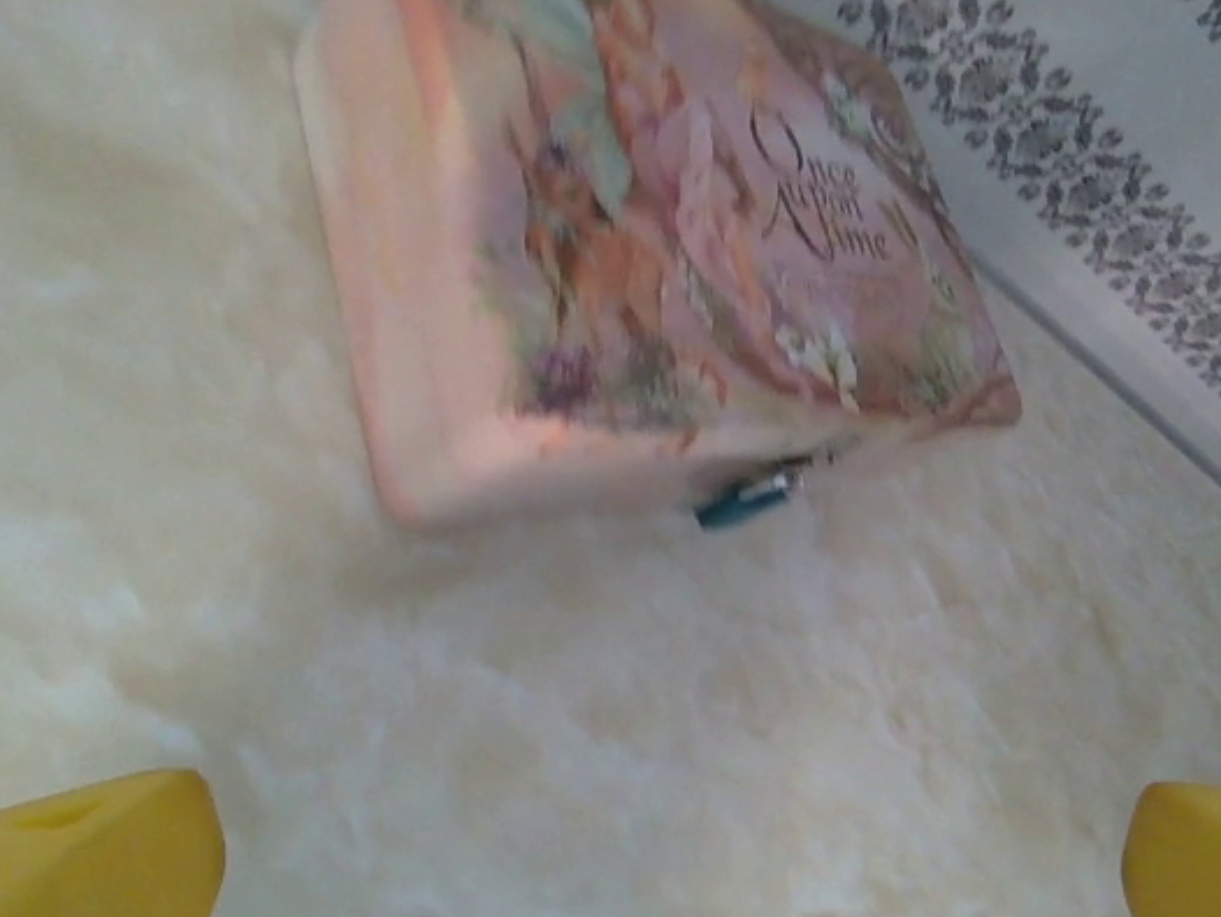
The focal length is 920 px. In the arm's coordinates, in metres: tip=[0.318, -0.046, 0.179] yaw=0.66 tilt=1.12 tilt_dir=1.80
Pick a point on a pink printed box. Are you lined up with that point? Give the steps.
Pink printed box: pixel (646, 251)
Where the gripper would land if it went straight down: (185, 907)
Gap right in the picture ≈ 0.054 m
Gap up in the picture ≈ 0.166 m
Picture right, in the arm's axes = (cos(yaw), sin(yaw)) = (cos(0.66), sin(0.66)) = (0.790, 0.613)
Picture up, in the arm's axes = (-sin(yaw), cos(yaw)) = (-0.613, 0.790)
Move = gap right × picture right + gap up × picture up = 0.054 × (0.790, 0.613) + 0.166 × (-0.613, 0.790) = (-0.059, 0.164) m
Goal = tip + move = (0.318, -0.046) + (-0.059, 0.164) = (0.259, 0.118) m
Length of the move = √((-0.059)² + 0.164²) = 0.174 m
Lined up (within 0.02 m)? 0.174 ≥ 0.02, so no
